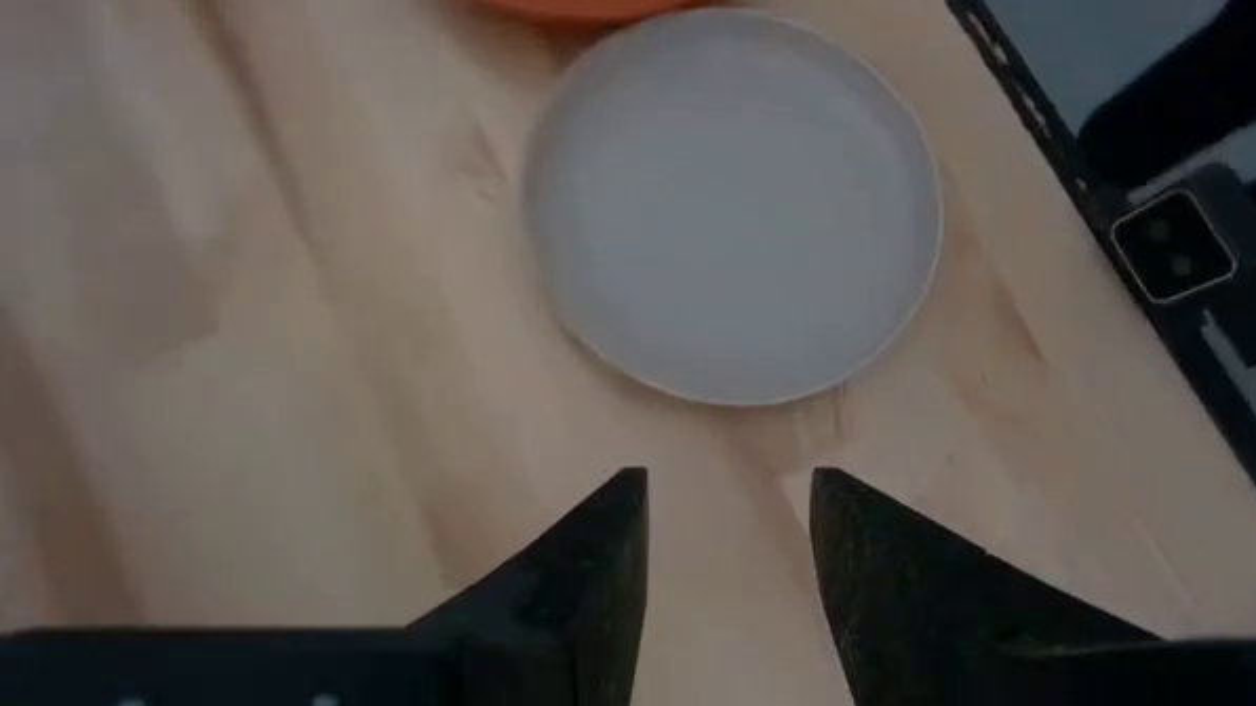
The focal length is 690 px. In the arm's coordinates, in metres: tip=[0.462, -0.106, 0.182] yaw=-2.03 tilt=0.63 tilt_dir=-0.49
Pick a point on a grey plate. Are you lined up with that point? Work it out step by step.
Grey plate: at (734, 201)
Going straight down, the gripper lands at: (693, 555)
Error right in the image ≈ 0.020 m
Error up in the image ≈ 0.164 m
Image right, in the arm's axes = (cos(yaw), sin(yaw)) = (cos(-2.03), sin(-2.03)) = (-0.443, -0.896)
Image up, in the arm's axes = (-sin(yaw), cos(yaw)) = (0.896, -0.443)
Move = error right * image right + error up * image up = 0.020 * (-0.443, -0.896) + 0.164 * (0.896, -0.443) = (0.138, -0.091) m
Goal = tip + move = (0.462, -0.106) + (0.138, -0.091) = (0.600, -0.197) m
Distance to move = sqrt(0.138^2 + (-0.091)^2) = 0.165 m
Lined up (within 0.02 m)? 0.165 >= 0.02, so no
